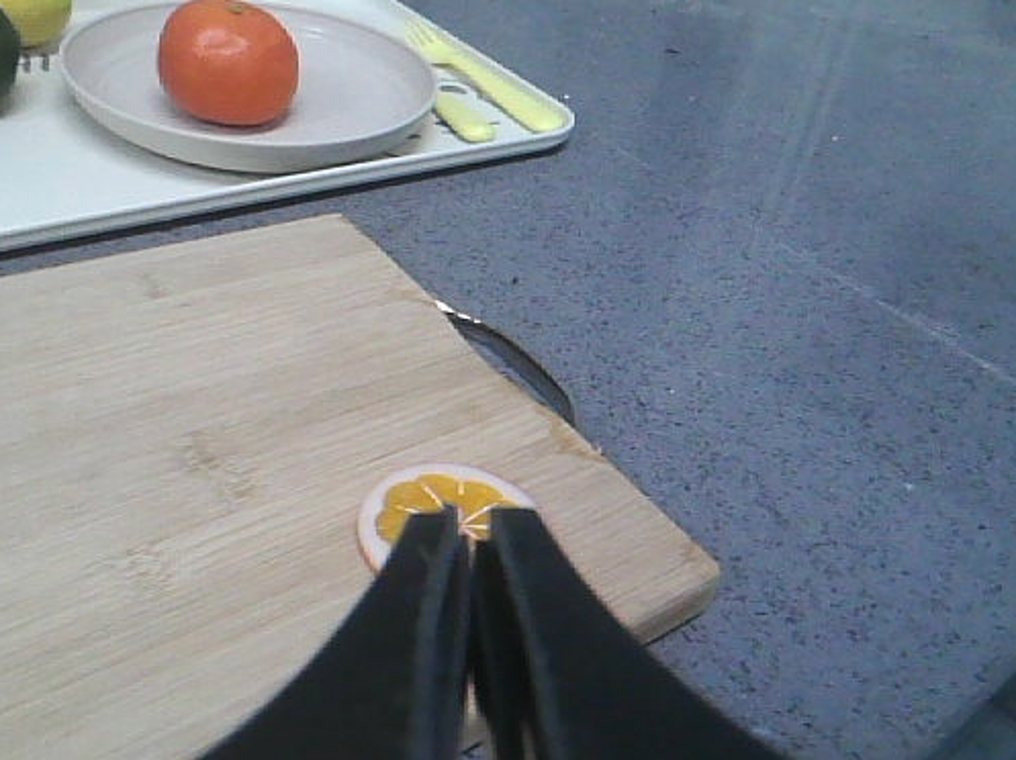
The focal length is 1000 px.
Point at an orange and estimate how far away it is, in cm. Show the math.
Position in the image: (227, 60)
Opposite edges: (158, 62), (297, 62)
Size in the image = 297 - 158 = 139 px
True size ≈ 6.9 cm
Depth = focal length * true size / size in the image = 1000 * 6.9 / 139 = 49.6 cm
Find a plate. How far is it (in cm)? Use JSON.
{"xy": [368, 90], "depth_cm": 60.3}
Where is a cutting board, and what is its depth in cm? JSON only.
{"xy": [95, 470], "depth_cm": 30.7}
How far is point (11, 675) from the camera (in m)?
0.248
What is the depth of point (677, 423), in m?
0.388
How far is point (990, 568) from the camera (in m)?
0.347
